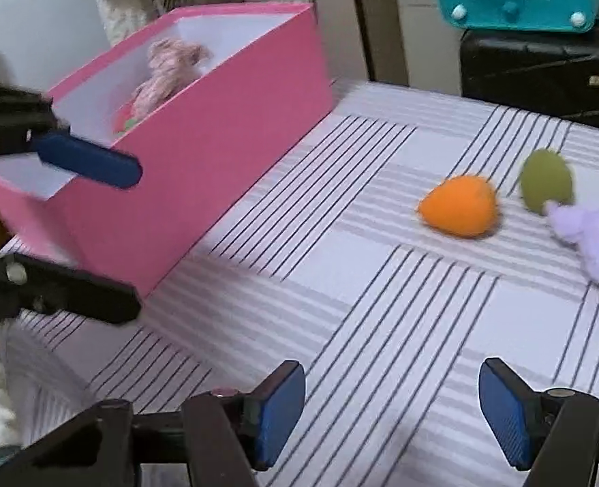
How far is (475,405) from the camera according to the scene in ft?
0.758

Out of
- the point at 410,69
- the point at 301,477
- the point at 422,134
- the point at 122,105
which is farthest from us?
the point at 410,69

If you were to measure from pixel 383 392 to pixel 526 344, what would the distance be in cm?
8.1

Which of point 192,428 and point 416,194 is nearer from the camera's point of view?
point 192,428

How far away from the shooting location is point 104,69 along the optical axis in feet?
1.544

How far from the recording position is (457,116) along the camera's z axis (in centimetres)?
42.1

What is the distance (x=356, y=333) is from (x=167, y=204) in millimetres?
159

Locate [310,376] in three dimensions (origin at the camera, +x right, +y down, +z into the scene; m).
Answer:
(0.005, 0.072, 0.271)

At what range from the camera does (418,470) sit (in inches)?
8.47

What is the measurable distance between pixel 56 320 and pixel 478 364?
30.5cm

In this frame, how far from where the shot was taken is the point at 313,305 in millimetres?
307

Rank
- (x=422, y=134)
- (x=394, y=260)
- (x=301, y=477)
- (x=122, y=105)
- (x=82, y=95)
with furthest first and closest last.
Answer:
(x=122, y=105) > (x=82, y=95) > (x=422, y=134) > (x=394, y=260) > (x=301, y=477)

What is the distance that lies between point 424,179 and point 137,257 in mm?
213

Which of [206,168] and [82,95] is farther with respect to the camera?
[82,95]

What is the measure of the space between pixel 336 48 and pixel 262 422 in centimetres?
141.2

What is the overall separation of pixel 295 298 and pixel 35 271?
0.187 m

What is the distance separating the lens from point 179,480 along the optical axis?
0.245 m

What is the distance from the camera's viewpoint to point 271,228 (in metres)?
0.370

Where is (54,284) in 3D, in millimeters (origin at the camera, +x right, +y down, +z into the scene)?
(-82, 13, 155)

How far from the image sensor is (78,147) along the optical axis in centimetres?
22.3

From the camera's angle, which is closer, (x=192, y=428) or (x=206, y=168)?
(x=192, y=428)

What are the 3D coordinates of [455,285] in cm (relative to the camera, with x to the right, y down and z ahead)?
(9.2, 2.5, 29.0)

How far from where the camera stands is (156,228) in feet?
1.125
